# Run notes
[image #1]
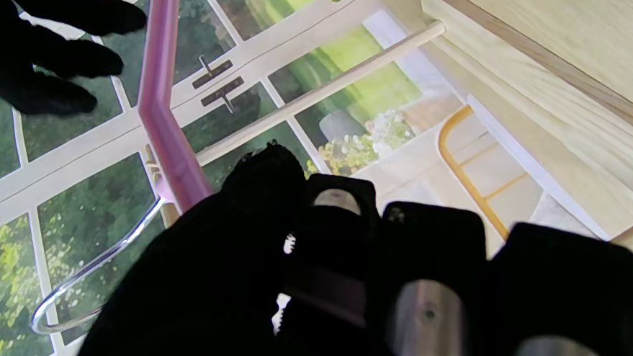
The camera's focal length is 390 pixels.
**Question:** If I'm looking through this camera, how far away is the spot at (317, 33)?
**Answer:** 638 mm.

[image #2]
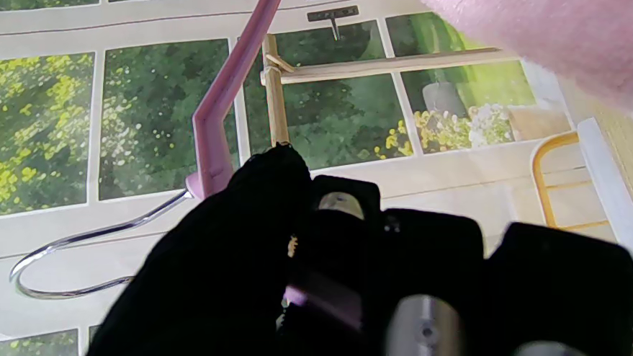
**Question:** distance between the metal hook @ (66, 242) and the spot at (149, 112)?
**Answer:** 184 mm.

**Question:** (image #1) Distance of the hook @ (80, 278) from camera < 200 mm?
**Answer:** No.

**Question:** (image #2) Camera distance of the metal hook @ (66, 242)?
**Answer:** 424 mm.

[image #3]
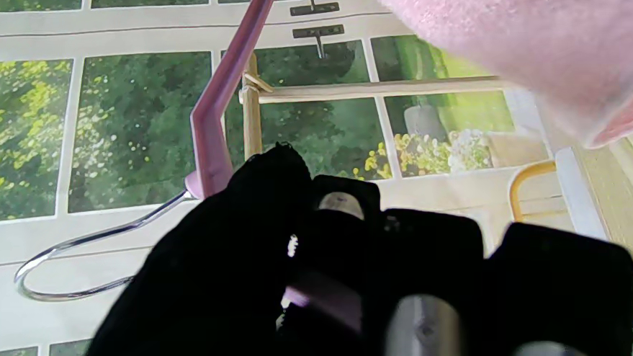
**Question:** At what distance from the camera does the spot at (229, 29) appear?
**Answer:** 551 mm.

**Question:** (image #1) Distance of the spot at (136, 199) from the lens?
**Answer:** 542 mm.

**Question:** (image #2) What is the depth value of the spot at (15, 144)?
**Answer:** 452 mm.

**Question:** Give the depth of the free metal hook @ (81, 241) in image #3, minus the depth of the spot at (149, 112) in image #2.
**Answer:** -67 mm.

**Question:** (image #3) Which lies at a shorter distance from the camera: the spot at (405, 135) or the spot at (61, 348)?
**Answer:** The spot at (61, 348).

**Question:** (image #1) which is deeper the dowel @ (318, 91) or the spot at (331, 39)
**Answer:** The spot at (331, 39).

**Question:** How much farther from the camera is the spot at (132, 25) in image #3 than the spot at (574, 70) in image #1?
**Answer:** 242 mm.

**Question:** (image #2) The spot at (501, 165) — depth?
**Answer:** 539 mm.

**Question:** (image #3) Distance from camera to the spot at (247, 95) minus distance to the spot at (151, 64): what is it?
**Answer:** -138 mm.

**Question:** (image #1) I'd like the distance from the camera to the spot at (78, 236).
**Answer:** 526 mm.

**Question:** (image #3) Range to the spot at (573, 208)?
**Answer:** 510 mm.

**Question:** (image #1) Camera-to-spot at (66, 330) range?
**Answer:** 474 mm.

